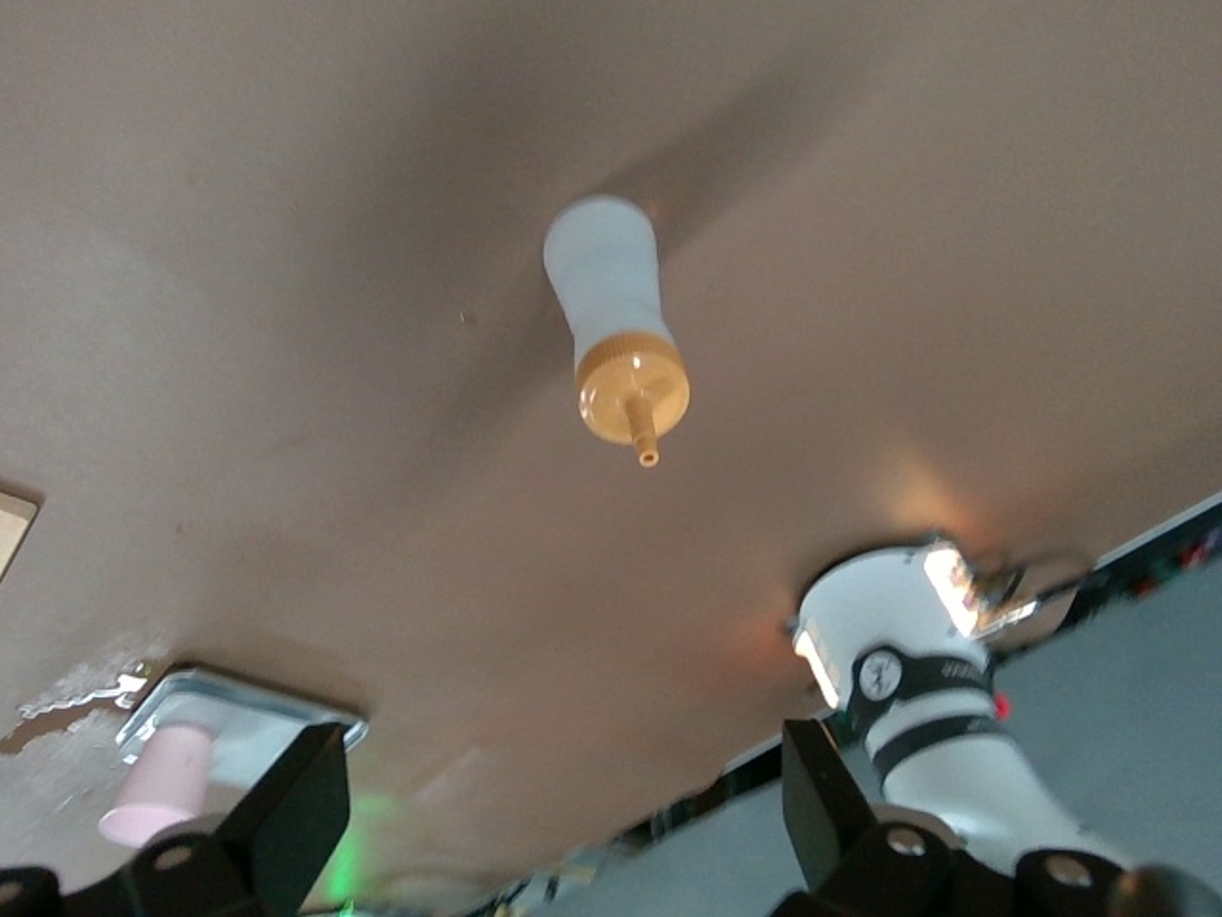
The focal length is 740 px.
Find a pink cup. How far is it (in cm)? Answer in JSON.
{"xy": [163, 791], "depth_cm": 62.3}
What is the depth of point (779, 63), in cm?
40.4
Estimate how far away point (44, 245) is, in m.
0.421
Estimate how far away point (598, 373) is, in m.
0.335
